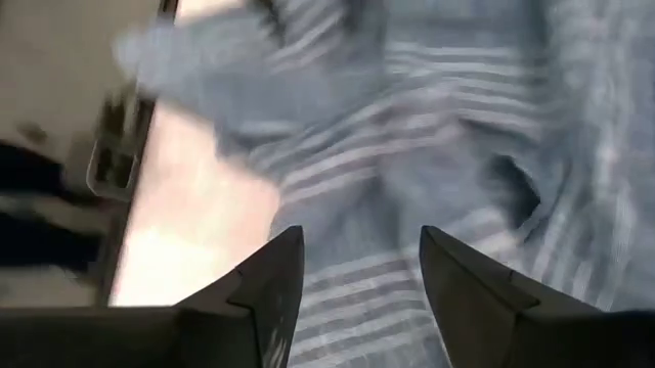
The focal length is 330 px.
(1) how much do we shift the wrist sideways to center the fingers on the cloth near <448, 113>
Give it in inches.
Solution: From here, 3.4 inches to the right.
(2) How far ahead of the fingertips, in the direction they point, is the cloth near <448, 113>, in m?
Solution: Estimated 0.174 metres.
